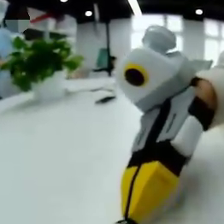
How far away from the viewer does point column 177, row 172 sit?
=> 0.4 feet
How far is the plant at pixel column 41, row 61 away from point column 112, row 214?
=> 2.2 feet
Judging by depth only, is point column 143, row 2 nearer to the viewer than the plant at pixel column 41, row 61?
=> No
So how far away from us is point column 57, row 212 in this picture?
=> 0.5 feet
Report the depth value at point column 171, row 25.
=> 14.7 feet
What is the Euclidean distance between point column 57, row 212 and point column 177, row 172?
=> 0.4 feet
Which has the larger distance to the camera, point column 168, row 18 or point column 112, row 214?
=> Point column 168, row 18
